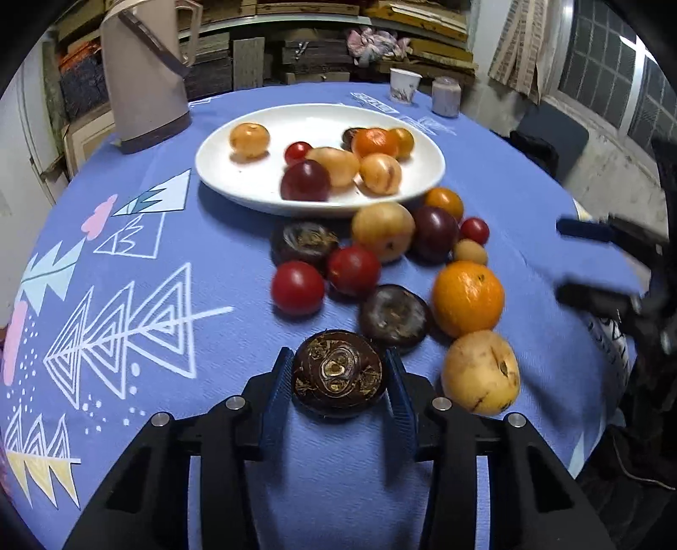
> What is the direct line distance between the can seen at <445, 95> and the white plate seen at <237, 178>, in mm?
490 mm
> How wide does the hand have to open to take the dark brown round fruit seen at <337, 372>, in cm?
3.9 cm
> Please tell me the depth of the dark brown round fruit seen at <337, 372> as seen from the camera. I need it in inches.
4.0 in
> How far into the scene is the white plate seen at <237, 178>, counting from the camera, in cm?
22.3 cm
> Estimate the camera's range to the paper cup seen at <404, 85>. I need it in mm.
437 mm
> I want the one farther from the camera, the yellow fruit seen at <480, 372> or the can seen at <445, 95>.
the can
